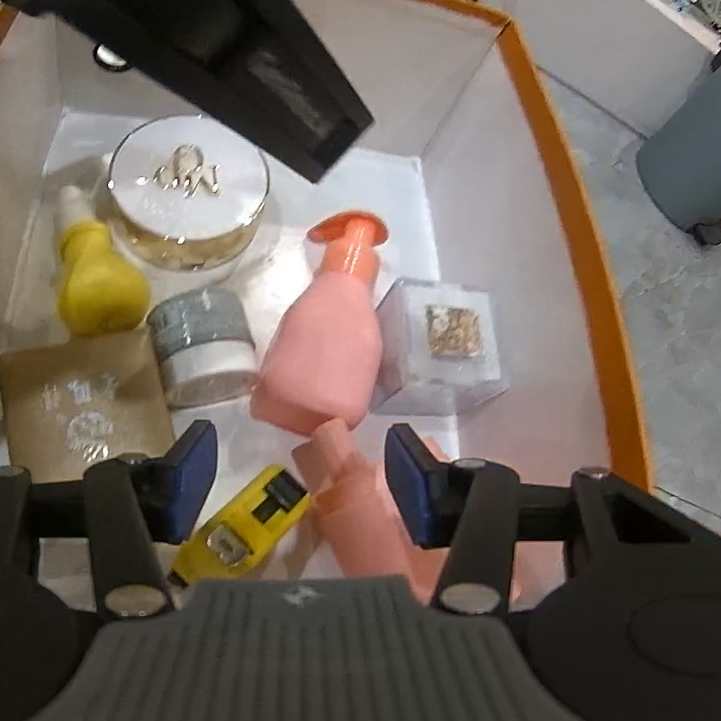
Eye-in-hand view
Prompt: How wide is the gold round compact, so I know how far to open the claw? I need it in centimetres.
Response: 7.1

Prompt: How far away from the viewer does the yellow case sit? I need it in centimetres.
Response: 16.4

